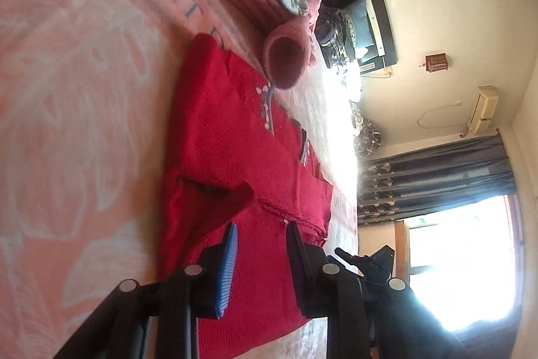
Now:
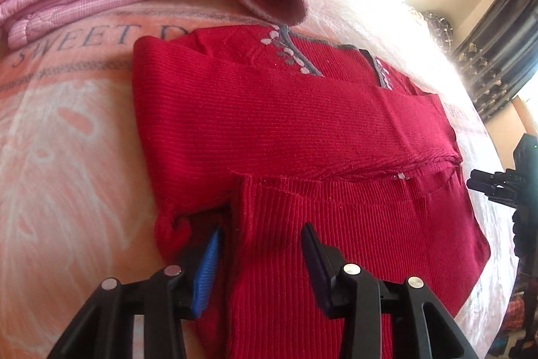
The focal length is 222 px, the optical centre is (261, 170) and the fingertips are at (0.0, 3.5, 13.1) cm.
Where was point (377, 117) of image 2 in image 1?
[289, 179]
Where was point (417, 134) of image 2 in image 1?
[305, 203]
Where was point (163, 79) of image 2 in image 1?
[207, 81]
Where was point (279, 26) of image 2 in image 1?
[270, 84]
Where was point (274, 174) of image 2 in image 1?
[232, 182]
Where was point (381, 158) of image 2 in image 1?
[281, 204]
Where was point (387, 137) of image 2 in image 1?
[289, 194]
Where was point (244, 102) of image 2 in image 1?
[233, 127]
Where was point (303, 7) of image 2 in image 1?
[293, 82]
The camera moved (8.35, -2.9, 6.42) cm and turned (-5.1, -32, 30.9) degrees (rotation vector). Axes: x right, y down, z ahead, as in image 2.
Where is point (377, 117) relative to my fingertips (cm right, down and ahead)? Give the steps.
In image 1: (289, 179)
Lens distortion: too large to triangulate
Estimated depth: about 20.5 cm
Right of the camera: about 12.1 cm
Down from the camera: about -5.5 cm
From the fingertips = (right, down, depth) - fingertips = (12.1, -5.5, 20.5) - (0.0, 3.5, 13.1) = (12.1, -9.0, 7.4) cm
Between the fingers? no
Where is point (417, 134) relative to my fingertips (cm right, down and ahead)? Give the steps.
In image 1: (305, 203)
Lens distortion: too large to triangulate
Estimated depth: about 22.1 cm
Right of the camera: about 19.1 cm
Down from the camera: about -4.4 cm
From the fingertips = (right, down, depth) - fingertips = (19.1, -4.4, 22.1) - (0.0, 3.5, 13.1) = (19.1, -7.9, 9.0) cm
Between the fingers? no
